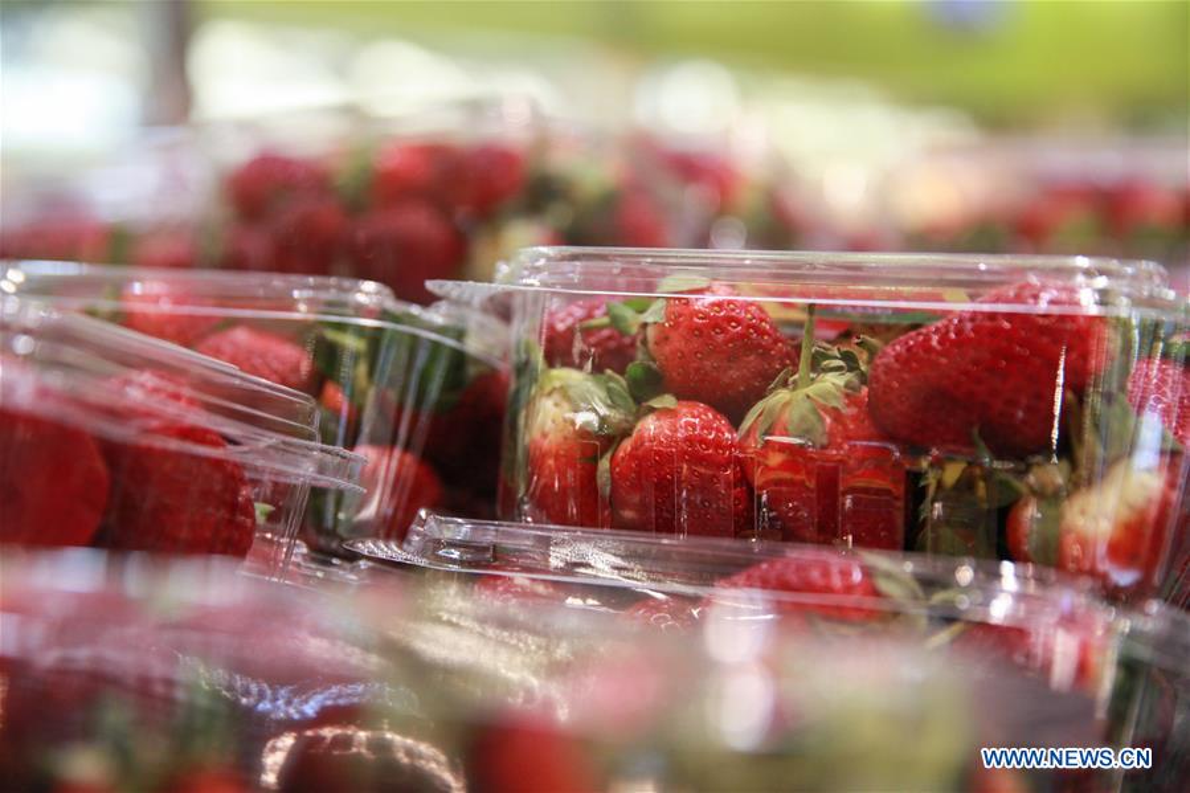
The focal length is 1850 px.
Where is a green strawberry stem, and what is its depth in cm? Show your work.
Position in the image: (806, 350)
Edge pixels: (802, 387), (812, 303)
Apparent size = √((812 - 802)² + (387 - 303)²) = 85 px
Physical size ≈ 1.8 cm
Depth = focal length × physical size / apparent size = 1850 × 1.8 / 85 = 39.2 cm
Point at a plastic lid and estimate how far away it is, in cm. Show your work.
Position in the image: (825, 279)
Edge pixels: (428, 285), (1174, 295)
Apparent size = √((1174 - 428)² + (295 - 285)²) = 746 px
Physical size ≈ 16.0 cm
Depth = focal length × physical size / apparent size = 1850 × 16.0 / 746 = 39.7 cm
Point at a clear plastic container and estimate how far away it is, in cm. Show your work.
Position in the image: (336, 362)
Edge pixels: (11, 266), (495, 449)
Apparent size = √((495 - 11)² + (449 - 266)²) = 517 px
Physical size ≈ 12.8 cm
Depth = focal length × physical size / apparent size = 1850 × 12.8 / 517 = 45.8 cm
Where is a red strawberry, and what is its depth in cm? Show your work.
Position in the image: (988, 372)
Edge pixels: (874, 415), (1104, 330)
Apparent size = √((1104 - 874)² + (415 - 330)²) = 245 px
Physical size ≈ 5.0 cm
Depth = focal length × physical size / apparent size = 1850 × 5.0 / 245 = 37.8 cm
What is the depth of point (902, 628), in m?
0.340
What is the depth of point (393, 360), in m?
0.456
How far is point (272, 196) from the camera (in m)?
0.598
